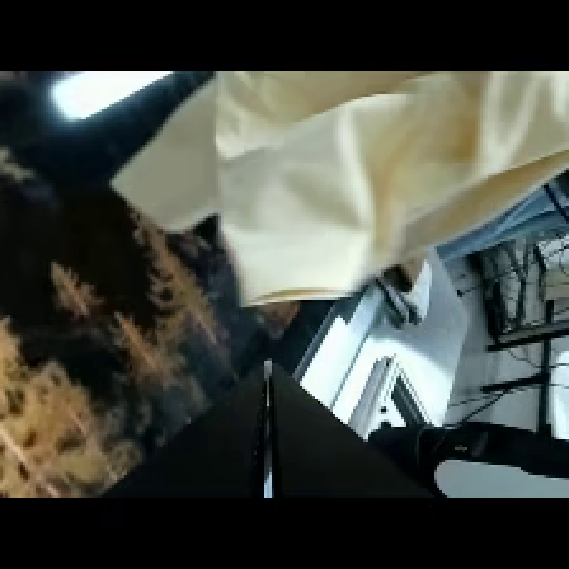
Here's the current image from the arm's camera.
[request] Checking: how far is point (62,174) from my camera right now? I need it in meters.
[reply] Maybe 0.504 meters.
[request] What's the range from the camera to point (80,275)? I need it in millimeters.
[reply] Estimated at 497 millimeters.
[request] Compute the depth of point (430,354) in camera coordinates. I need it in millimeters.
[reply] Its depth is about 1021 millimeters.
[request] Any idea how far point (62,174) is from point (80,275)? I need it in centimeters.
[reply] Just about 8.7 centimeters.
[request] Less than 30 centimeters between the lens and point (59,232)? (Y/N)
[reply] N
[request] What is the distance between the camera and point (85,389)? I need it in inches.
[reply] It's 18.8 inches away.
